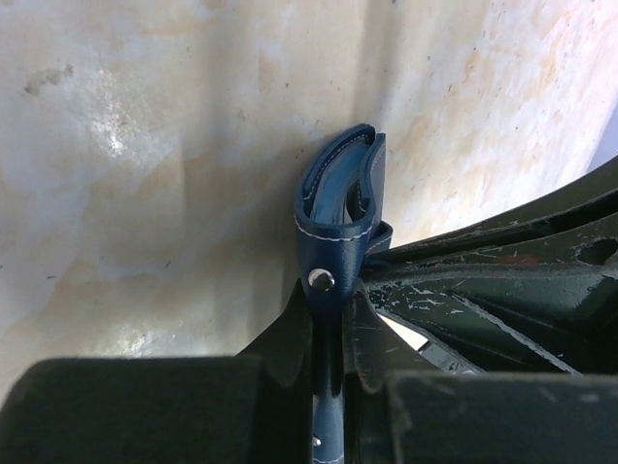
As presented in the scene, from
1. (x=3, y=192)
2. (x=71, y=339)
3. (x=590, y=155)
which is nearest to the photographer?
(x=3, y=192)

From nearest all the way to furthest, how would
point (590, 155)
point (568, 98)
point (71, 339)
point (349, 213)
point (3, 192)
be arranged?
point (3, 192), point (71, 339), point (349, 213), point (568, 98), point (590, 155)

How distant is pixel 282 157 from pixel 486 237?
7.0 cm

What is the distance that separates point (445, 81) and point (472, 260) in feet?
0.309

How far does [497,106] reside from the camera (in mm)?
241

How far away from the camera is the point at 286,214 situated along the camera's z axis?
14.1cm

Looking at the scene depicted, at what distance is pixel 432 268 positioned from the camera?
0.442 feet

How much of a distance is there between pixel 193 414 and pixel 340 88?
0.382 feet

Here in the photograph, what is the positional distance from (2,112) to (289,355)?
0.067m

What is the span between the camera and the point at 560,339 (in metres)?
0.126

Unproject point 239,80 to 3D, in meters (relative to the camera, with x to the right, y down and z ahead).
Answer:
(-0.017, -0.038, 0.106)

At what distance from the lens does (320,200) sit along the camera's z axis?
4.41 inches

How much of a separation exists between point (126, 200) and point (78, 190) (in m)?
0.011

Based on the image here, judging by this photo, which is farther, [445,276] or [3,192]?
[445,276]

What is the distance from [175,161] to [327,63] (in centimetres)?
5.6

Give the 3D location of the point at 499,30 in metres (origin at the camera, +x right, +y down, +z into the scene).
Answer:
(0.094, -0.099, 0.201)

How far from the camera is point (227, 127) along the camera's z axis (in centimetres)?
11.0

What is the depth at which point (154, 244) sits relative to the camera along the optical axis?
10.8 centimetres

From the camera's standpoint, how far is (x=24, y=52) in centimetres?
7.3

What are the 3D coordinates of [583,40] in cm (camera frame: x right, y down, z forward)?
(21.5, -15.0, 31.3)

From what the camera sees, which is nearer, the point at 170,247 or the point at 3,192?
the point at 3,192

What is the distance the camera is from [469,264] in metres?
0.127

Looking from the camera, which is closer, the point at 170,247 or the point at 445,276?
the point at 170,247
